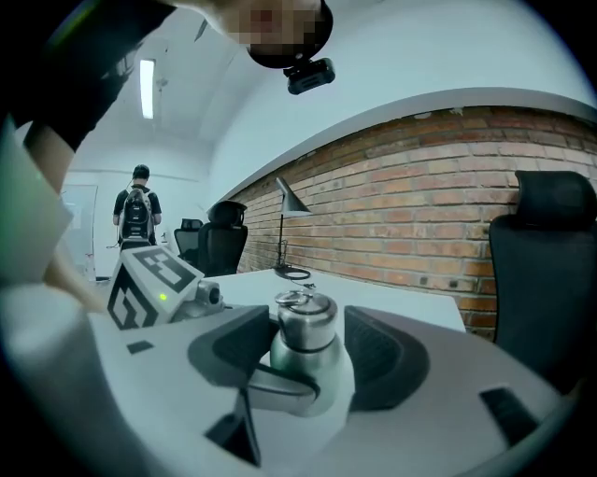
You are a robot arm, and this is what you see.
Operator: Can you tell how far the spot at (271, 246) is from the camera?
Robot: ~105.2 centimetres.
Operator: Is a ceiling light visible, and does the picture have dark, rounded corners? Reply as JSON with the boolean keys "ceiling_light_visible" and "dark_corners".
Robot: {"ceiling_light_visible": true, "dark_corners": true}
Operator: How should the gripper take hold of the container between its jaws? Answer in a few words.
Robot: Keep it upright and squeeze its sides gently.
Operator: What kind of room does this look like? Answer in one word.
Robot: Office
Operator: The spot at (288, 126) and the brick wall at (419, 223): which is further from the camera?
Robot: The spot at (288, 126).
